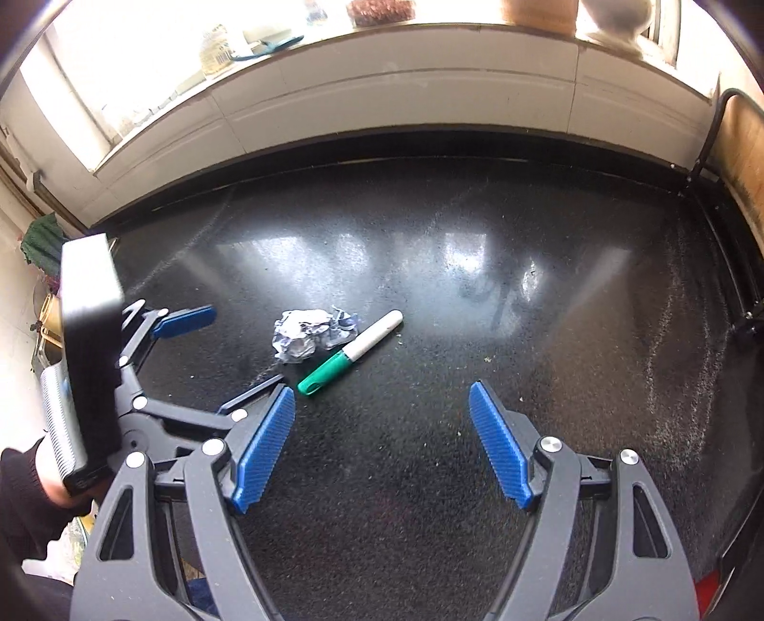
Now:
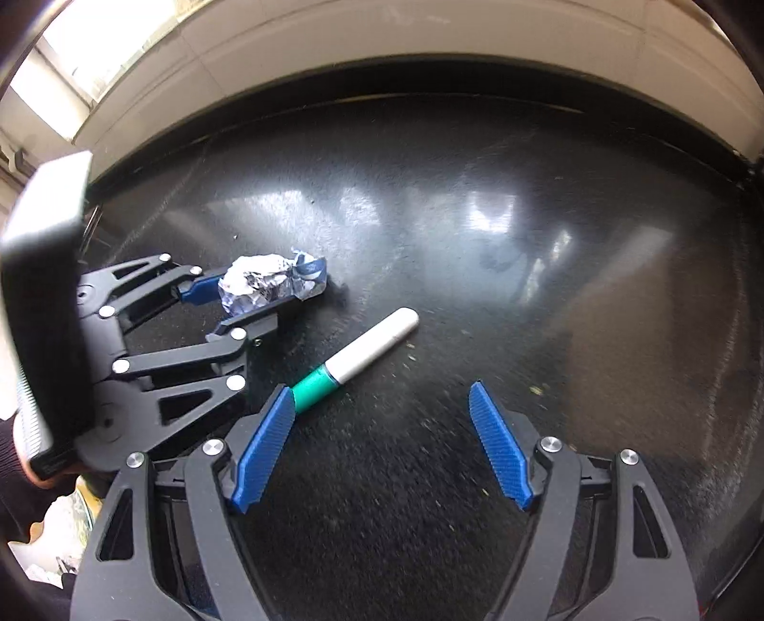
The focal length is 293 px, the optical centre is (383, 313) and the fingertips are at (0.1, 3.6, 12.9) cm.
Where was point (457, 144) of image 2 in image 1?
[430, 198]
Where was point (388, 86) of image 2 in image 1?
[377, 152]
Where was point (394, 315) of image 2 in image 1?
[388, 314]
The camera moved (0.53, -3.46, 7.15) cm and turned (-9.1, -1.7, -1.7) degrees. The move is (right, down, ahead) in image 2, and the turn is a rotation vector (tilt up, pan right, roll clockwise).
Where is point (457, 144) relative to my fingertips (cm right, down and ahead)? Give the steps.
Match in image 1: (430, 198)
Lens distortion: too large to triangulate
Estimated depth ~ 18.6 cm
Right of the camera ~ 5.5 cm
Down from the camera ~ -12.5 cm
From the fingertips = (right, down, depth) - fingertips = (5.5, -12.5, 18.6) - (0.1, 3.6, 12.9) = (5.4, -16.1, 5.7) cm
Between the fingers? no
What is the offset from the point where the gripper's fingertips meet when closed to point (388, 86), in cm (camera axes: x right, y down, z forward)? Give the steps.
Match in image 1: (377, 152)
Lens distortion: too large to triangulate
Estimated depth ~ 20.8 cm
Right of the camera ~ 0.4 cm
Down from the camera ~ -20.6 cm
From the fingertips = (right, down, depth) - fingertips = (0.4, -20.6, 20.8) - (0.1, 3.6, 12.9) = (0.3, -24.2, 7.9) cm
Between the fingers? no
